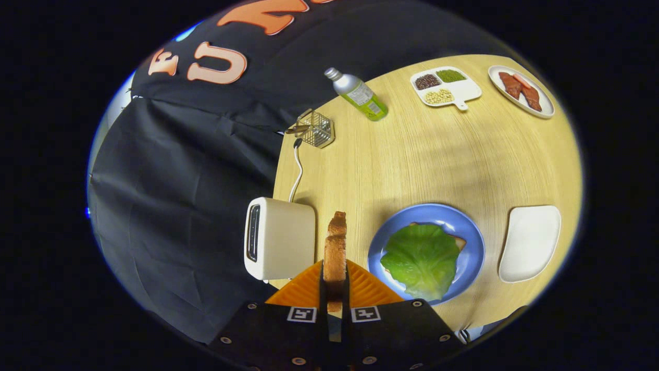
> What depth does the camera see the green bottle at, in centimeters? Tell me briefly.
The camera is separated from the green bottle by 31.6 cm.
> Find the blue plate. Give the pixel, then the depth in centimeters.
column 469, row 227, 18.8 cm
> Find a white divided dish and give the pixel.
column 446, row 87
